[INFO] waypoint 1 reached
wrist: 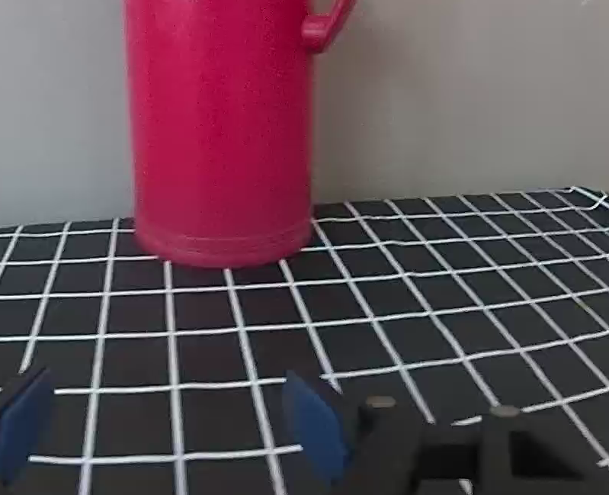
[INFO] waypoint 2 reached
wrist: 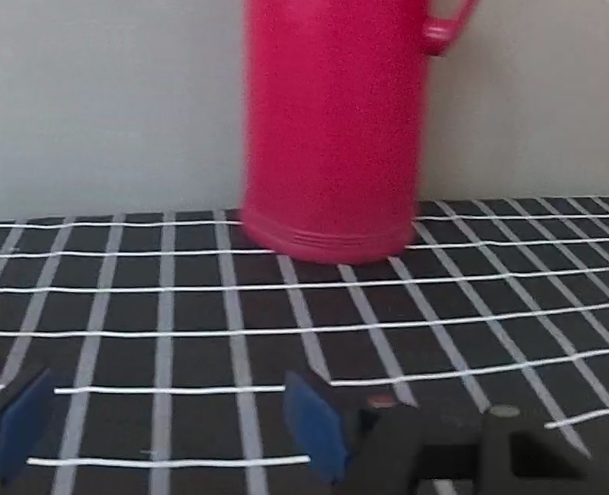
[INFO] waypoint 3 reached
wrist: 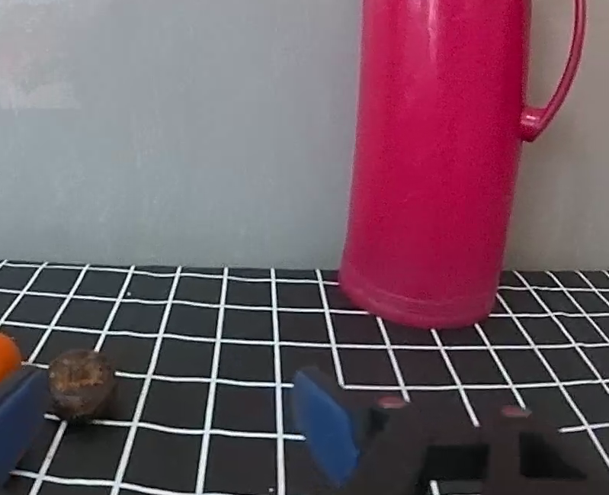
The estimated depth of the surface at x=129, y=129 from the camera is 0.46 meters.
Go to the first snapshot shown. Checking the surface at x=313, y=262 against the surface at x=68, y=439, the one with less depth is the surface at x=68, y=439.
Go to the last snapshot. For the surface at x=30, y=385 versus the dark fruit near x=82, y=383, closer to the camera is the surface at x=30, y=385.
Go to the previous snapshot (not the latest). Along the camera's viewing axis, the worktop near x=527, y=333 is 0.33 meters out.
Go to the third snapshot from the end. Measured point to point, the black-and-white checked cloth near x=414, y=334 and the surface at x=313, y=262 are 0.10 meters apart.
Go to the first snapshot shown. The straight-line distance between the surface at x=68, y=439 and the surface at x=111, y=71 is 0.30 meters.
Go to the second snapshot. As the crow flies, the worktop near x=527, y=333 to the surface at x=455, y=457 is 0.27 meters.
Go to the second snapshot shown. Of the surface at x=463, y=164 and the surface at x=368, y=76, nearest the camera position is the surface at x=368, y=76.
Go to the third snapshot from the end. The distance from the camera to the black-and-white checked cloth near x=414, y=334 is 0.32 meters.
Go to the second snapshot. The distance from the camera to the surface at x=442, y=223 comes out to 0.46 meters.
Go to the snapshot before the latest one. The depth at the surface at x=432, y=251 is 0.42 meters.
